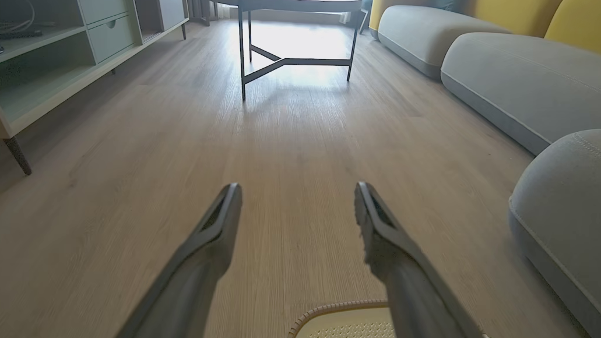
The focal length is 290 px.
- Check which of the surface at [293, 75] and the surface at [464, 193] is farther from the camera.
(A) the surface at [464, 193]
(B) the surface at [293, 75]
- (B) the surface at [293, 75]
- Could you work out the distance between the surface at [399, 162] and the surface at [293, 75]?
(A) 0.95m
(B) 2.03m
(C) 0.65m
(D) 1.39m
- (A) 0.95m
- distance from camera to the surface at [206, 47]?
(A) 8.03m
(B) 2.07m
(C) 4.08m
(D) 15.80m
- (B) 2.07m
